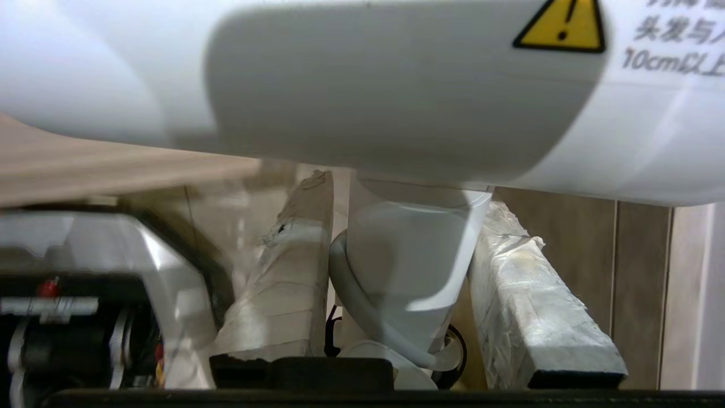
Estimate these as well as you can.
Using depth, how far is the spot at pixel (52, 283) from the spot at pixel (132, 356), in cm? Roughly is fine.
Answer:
roughly 18 centimeters
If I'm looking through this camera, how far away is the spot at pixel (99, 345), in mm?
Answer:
Close to 589 millimeters.
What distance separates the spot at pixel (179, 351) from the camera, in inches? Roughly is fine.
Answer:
I'd estimate 24 inches.
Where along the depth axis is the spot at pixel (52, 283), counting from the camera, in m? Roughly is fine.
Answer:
Approximately 0.54 meters.
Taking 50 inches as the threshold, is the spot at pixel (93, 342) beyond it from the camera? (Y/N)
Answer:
N
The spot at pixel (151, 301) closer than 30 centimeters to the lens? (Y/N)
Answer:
N
